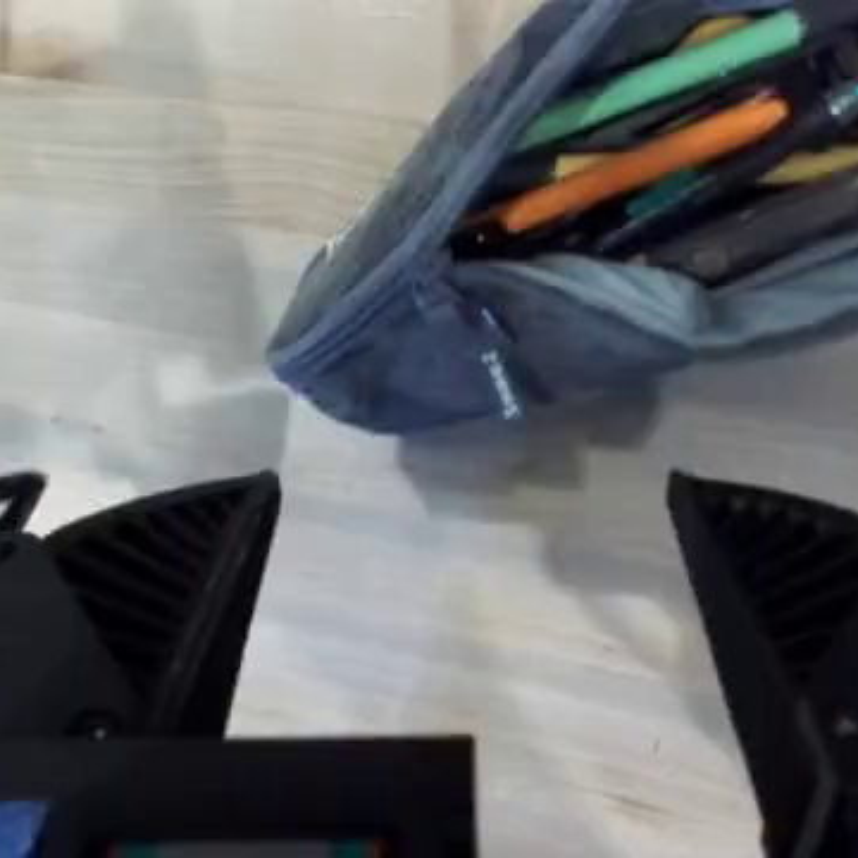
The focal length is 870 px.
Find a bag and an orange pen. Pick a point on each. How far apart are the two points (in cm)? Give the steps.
Bag: at (427, 342), depth ≈ 25.3 cm
Orange pen: at (740, 127), depth ≈ 23.5 cm
Difference across the image ≈ 10.2 cm
Depth difference = 25.3 - 23.5 = 1.8 cm
Straight-line distance = √(difference across the image² + depth difference²) = √(10.2² + 1.8²) = 10.4 cm
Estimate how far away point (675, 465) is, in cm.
31.3
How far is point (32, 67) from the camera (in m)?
0.348
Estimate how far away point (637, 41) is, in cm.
25.4
